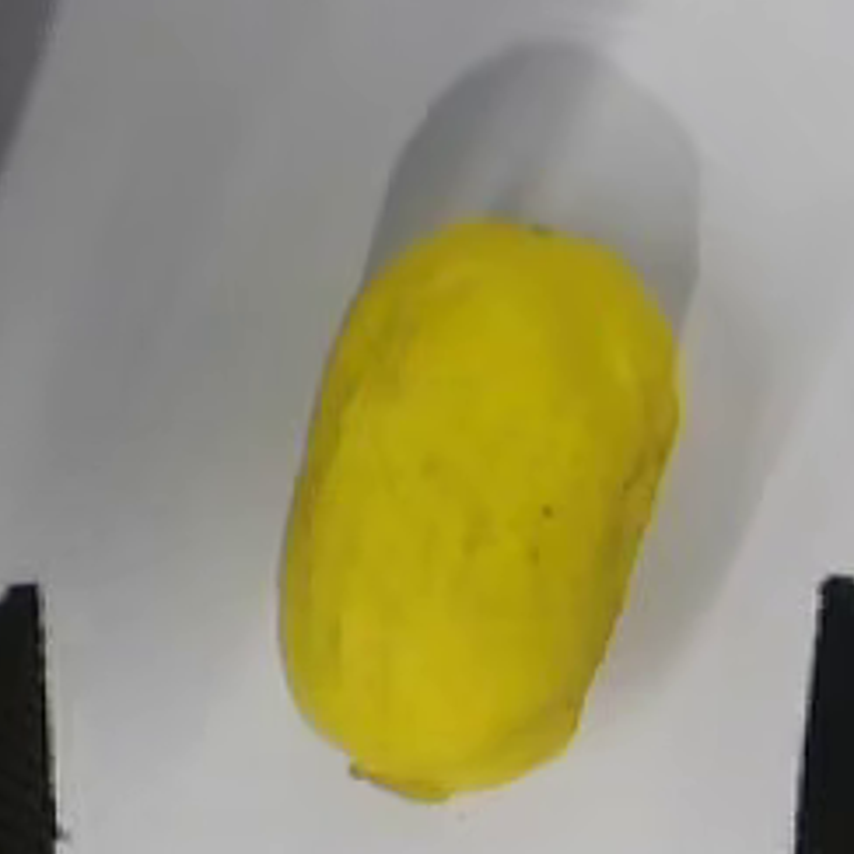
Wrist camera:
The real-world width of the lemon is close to 0.040 m.
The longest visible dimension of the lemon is 0.067 m.
